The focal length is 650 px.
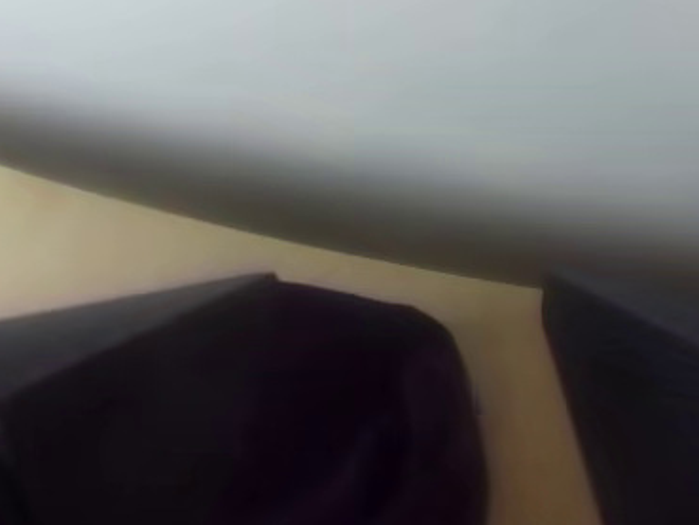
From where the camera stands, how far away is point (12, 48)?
44.8 centimetres

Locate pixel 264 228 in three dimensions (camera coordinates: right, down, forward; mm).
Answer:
(-69, -26, 524)

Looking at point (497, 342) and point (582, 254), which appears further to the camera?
point (582, 254)

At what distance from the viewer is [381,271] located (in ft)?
1.003

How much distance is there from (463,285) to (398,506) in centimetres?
11.4

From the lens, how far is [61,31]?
0.416 meters

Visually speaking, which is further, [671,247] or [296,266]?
[671,247]

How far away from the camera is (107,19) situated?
1.290 feet

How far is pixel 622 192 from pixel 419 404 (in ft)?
0.732

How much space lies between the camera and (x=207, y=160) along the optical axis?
47.7cm

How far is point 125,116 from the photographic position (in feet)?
1.528

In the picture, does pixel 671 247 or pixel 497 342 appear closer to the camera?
pixel 497 342

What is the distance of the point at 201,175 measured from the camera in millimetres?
495

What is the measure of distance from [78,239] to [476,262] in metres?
0.284

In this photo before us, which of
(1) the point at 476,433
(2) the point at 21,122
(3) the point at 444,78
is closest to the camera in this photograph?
(1) the point at 476,433

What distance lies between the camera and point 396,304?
0.941 feet

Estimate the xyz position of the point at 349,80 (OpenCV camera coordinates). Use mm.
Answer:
(-1, -107, 374)

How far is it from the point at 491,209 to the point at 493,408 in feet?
0.653

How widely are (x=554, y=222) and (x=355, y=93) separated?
0.160 metres

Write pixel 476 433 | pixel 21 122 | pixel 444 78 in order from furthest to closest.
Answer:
pixel 21 122 > pixel 444 78 > pixel 476 433

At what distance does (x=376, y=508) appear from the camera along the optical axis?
0.224 meters

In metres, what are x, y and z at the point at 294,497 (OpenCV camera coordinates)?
(-0.021, 0.087, 0.228)

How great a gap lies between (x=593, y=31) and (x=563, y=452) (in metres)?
0.207
